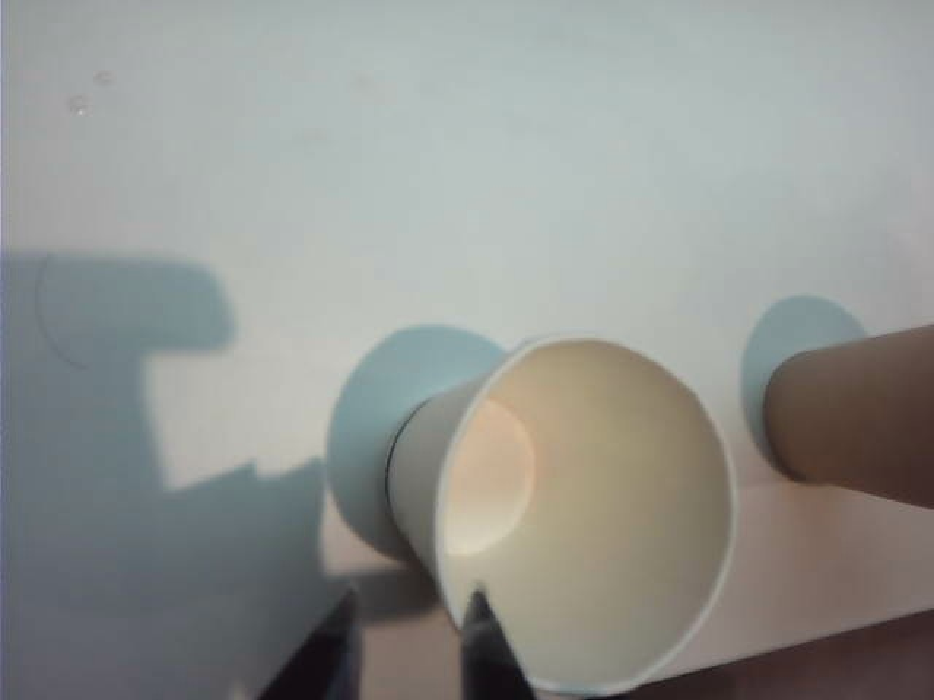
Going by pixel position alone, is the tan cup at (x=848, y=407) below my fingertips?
No.

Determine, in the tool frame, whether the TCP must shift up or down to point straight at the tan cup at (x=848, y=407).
It's down.

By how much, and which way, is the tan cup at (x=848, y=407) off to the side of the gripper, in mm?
Approximately 131 millimetres right.

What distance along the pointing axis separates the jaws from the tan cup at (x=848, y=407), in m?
Roughly 0.122 metres.

